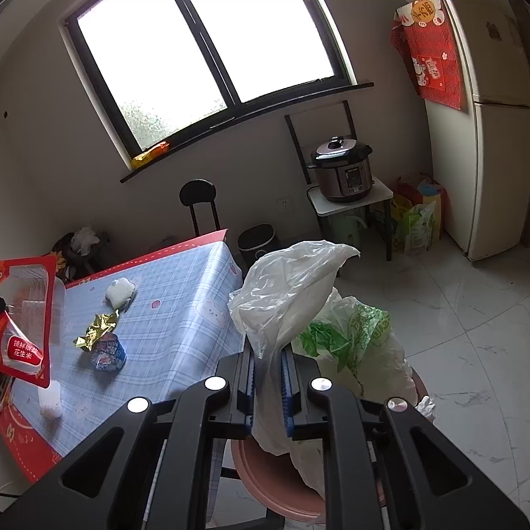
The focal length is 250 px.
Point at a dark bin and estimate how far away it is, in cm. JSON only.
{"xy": [258, 240], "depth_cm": 148.8}
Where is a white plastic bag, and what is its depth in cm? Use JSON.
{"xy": [288, 285], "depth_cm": 11.7}
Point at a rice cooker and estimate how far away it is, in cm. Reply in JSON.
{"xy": [340, 162], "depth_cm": 95.9}
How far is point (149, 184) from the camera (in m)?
1.369
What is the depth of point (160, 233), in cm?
159.8
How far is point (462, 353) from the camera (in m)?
0.772
